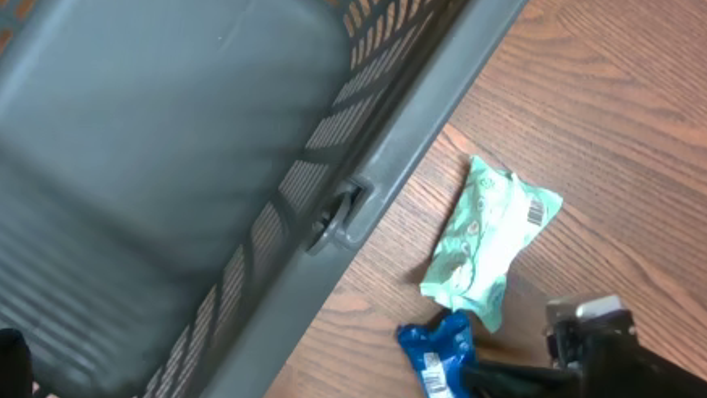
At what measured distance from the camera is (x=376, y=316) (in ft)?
1.463

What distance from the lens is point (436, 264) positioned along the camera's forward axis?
16.98 inches

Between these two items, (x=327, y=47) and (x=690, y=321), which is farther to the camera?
(x=690, y=321)

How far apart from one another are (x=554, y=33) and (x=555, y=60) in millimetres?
23

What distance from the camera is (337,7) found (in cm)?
37.9

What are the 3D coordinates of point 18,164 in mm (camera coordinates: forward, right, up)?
(390, -266, 27)

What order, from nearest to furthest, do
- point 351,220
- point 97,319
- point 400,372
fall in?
point 351,220, point 97,319, point 400,372

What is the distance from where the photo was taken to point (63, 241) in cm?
39.6

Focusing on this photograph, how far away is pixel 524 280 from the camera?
18.01 inches

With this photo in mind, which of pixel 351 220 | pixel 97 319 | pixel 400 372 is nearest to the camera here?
pixel 351 220

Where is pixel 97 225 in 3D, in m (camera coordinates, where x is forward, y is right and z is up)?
(0.399, -0.203, -0.021)

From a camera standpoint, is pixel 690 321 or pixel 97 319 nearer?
pixel 97 319

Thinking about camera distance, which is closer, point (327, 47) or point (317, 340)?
point (327, 47)

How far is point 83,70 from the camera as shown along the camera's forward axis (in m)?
0.393

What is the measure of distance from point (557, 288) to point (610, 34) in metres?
0.219

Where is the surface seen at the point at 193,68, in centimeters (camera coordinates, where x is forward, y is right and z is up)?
(40.2, -12.7, 10.3)

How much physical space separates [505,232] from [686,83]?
21.3cm

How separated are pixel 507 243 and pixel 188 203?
0.819 ft

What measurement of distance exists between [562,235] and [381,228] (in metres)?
0.152

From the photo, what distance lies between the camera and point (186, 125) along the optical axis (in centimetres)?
40.4

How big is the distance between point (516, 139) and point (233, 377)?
35.4 cm

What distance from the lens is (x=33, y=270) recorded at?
39.4 cm

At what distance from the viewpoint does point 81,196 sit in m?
0.397
